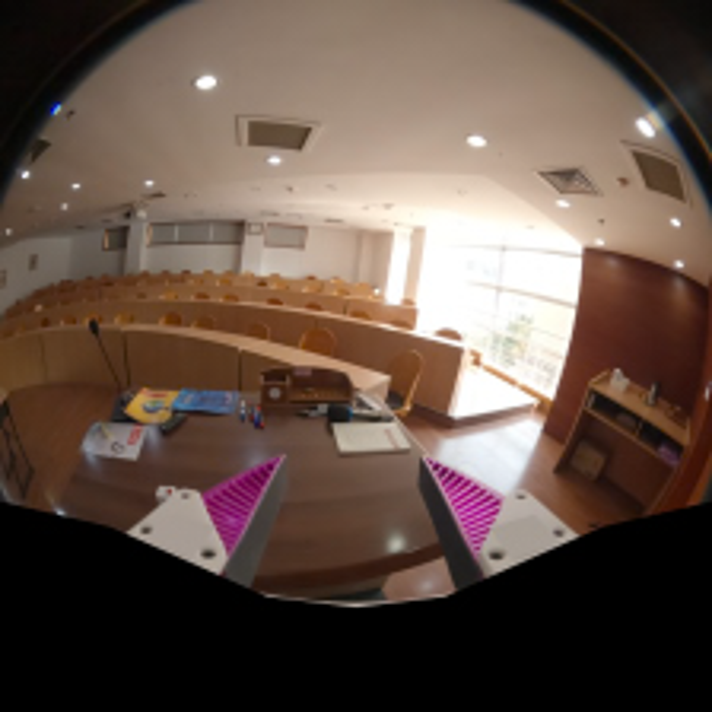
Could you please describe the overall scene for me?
This is a fisheye view of a lecture hall with curved rows of wooden desks and chairs. In the foreground, a two-fingered gripper is over a brown desk holding papers, pens, a microphone and a wooden organiser. A large window lets in daylight on the right, near a dark reddish-brown wall and a wooden shelf unit.
Give the depth of the brown wooden table at <335, 494> relative to the camera. Report lengths in centimeters.
69 centimetres
Kindly provide the distance between pixel <462, 354> and the brown wooden table at <335, 494>. Report lengths in centimeters.
249 centimetres
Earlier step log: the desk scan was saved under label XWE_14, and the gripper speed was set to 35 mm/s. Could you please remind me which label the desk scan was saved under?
The desk scan was saved under the label XWE_14.
which is deeper pixel <370, 208> or the white sheet at <373, 437>
pixel <370, 208>
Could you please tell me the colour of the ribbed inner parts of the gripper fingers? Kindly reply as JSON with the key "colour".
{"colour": "magenta"}
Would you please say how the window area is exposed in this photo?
Very bright and overexposed.
Looking at this photo, what's the depth of pixel <430, 195> (centimeters)?
272 centimetres
